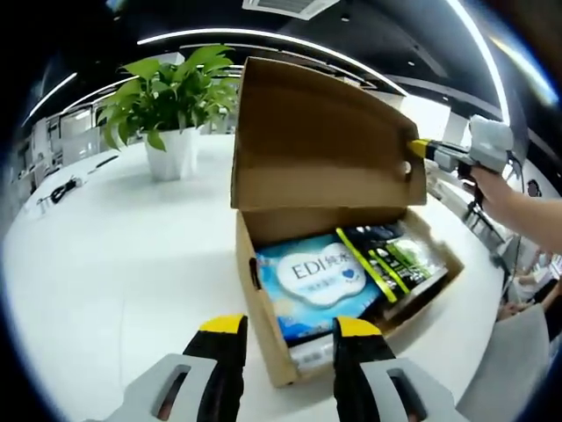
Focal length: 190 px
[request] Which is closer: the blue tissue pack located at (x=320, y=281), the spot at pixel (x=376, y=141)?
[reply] the blue tissue pack located at (x=320, y=281)
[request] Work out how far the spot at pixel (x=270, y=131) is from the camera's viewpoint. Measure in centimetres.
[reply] 17.0 cm
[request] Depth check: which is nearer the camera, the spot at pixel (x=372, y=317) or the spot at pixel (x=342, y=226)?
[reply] the spot at pixel (x=372, y=317)
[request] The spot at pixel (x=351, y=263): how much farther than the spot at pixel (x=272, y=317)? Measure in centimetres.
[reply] 10.9 cm
